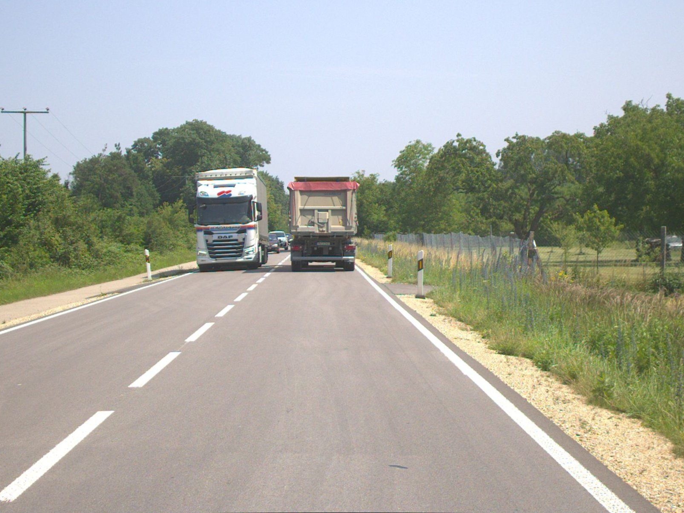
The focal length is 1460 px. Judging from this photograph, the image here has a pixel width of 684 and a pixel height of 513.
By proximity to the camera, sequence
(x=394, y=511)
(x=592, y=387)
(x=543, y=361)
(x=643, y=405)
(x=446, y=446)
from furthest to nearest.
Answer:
(x=543, y=361) → (x=592, y=387) → (x=643, y=405) → (x=446, y=446) → (x=394, y=511)

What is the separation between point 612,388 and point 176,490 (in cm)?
609

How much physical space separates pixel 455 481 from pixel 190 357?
896cm

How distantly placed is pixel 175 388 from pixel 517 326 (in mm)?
8526

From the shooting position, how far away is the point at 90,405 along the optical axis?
12870mm

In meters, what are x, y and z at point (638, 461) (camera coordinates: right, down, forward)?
(2.07, 1.43, 10.27)

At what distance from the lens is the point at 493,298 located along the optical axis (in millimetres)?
28845

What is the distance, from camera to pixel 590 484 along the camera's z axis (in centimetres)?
891

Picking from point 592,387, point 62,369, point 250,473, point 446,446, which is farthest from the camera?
point 62,369

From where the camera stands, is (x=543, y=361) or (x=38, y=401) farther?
(x=543, y=361)

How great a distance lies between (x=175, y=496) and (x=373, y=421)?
3457 millimetres

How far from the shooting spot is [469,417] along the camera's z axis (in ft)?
39.2

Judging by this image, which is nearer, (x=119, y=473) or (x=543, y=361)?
(x=119, y=473)

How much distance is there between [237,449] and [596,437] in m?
2.92

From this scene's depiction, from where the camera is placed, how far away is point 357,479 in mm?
9146

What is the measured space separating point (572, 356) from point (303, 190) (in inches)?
1498

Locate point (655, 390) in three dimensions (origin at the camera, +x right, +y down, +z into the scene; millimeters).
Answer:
(2893, 1222, 13541)

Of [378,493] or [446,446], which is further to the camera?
[446,446]

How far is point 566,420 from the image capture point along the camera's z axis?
40.6 ft

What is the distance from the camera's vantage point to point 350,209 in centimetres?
5456

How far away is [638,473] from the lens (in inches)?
382

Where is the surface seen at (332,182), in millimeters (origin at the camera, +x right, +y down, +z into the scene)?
(-336, -2736, 54734)

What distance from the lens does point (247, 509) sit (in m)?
8.08
